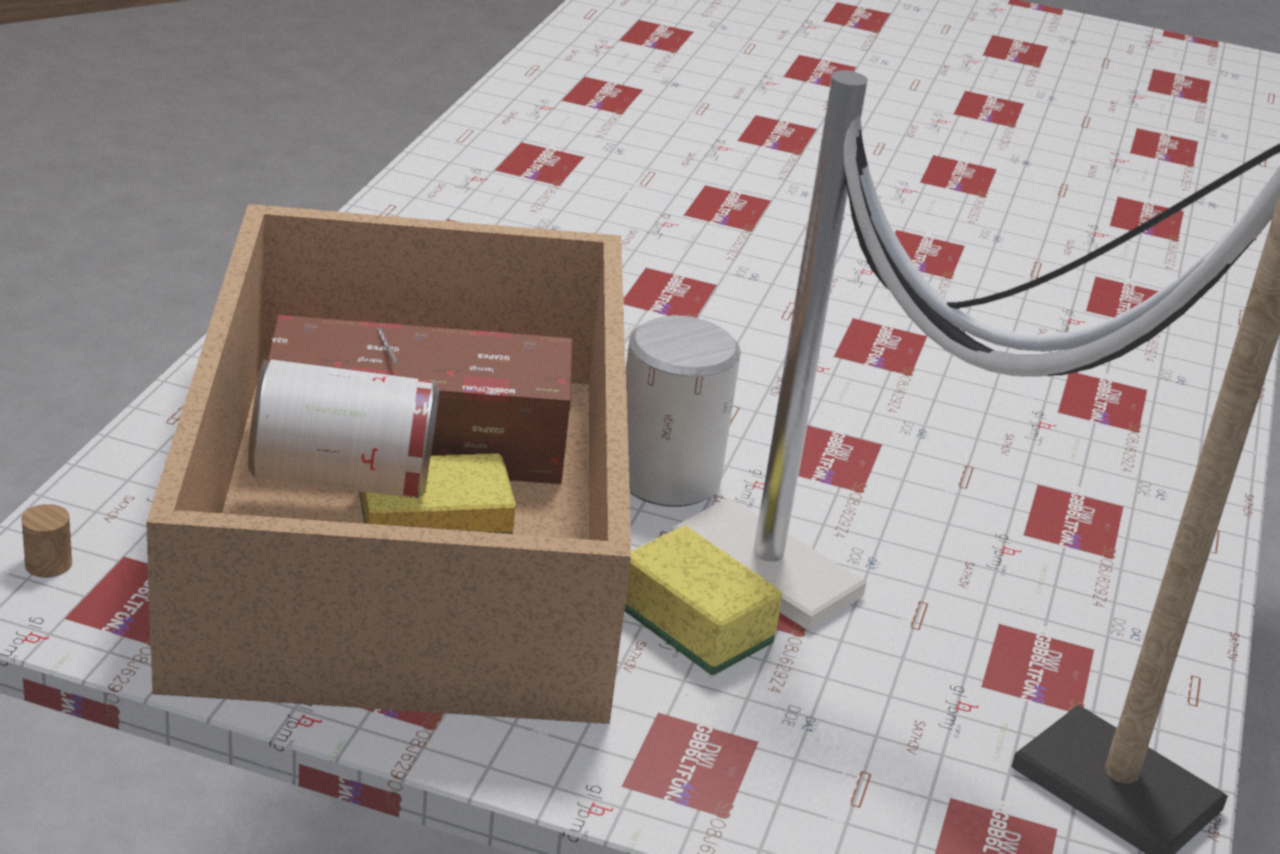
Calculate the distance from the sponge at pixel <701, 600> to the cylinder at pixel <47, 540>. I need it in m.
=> Approx. 0.4m
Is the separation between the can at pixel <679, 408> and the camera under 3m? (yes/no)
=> Yes
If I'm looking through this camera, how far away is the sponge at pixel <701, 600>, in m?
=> Approx. 1.2m
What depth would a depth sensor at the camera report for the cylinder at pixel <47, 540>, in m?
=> Approx. 1.2m
